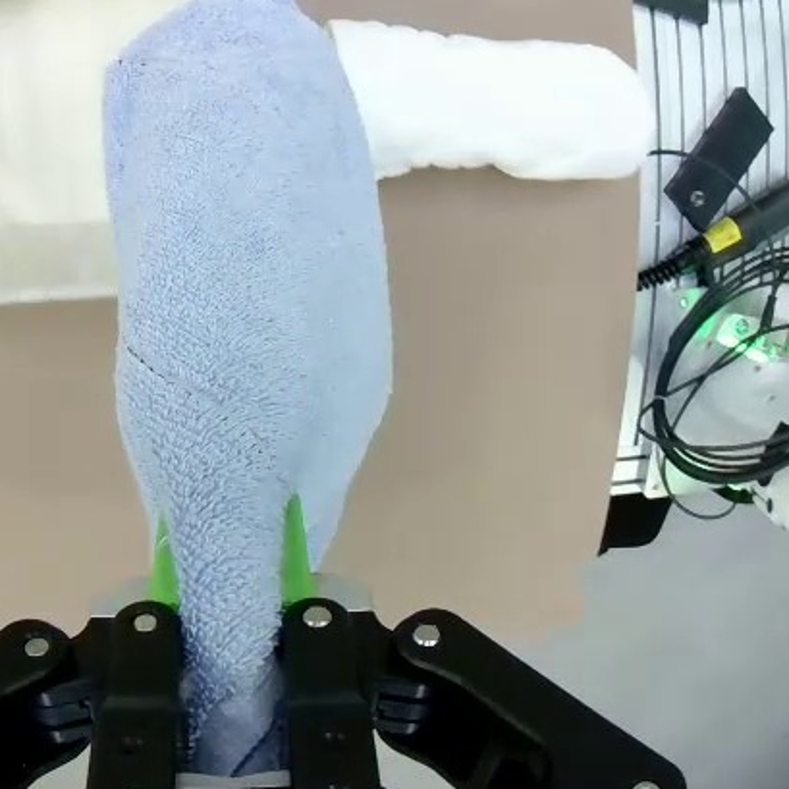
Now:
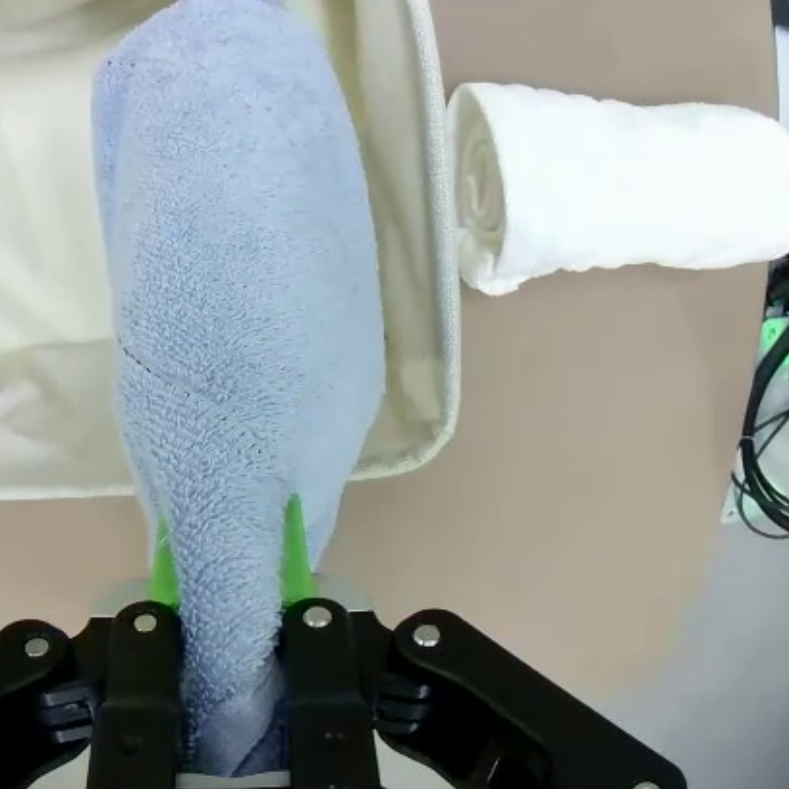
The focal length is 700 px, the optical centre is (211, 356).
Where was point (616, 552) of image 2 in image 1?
[508, 473]
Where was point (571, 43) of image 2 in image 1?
[436, 0]
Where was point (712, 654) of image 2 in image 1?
[680, 700]
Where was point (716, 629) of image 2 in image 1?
[684, 673]
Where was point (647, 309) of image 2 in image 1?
[516, 228]
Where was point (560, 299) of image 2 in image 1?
[431, 213]
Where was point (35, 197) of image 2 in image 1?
[8, 108]
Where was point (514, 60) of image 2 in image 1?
[385, 13]
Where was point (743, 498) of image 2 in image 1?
[667, 470]
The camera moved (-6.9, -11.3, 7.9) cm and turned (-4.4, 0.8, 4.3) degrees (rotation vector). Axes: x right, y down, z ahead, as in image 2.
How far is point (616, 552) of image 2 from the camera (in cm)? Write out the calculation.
Same point in image 1: (508, 473)
Lens distortion: too large to triangulate
Estimated depth ≈ 45.3 cm
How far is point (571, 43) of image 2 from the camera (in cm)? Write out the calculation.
Same point in image 1: (436, 0)
Lens distortion: too large to triangulate
Estimated depth ≈ 32.0 cm
